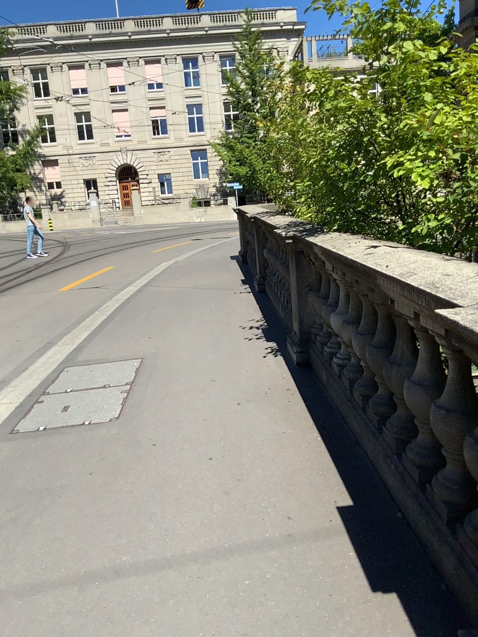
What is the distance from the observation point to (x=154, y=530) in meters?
2.29

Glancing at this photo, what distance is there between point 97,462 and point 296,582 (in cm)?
144

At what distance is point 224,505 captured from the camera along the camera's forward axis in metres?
2.42

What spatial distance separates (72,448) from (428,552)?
2078 mm

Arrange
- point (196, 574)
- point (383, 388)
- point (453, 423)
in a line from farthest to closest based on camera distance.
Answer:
point (383, 388) > point (196, 574) > point (453, 423)

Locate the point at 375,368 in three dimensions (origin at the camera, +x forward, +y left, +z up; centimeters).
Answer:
(252, -65, -25)

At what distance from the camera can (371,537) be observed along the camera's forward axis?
82.9 inches

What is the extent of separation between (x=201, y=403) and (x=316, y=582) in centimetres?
187

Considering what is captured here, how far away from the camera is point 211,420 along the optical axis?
11.0ft

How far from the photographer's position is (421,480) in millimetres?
2105

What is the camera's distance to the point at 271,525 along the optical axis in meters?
2.25

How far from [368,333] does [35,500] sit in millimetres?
1898

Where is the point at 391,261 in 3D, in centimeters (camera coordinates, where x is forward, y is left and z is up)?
(212, -60, 22)

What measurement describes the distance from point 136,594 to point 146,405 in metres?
1.83

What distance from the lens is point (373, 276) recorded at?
2.25 metres

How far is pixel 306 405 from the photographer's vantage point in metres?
3.46

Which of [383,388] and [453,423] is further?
[383,388]

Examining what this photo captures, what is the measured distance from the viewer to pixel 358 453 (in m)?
2.76

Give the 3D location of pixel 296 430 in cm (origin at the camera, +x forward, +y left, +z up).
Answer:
(312, -33, -67)

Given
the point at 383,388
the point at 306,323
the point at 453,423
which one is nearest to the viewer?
the point at 453,423

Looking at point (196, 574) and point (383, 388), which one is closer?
point (196, 574)

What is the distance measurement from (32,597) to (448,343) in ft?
5.74
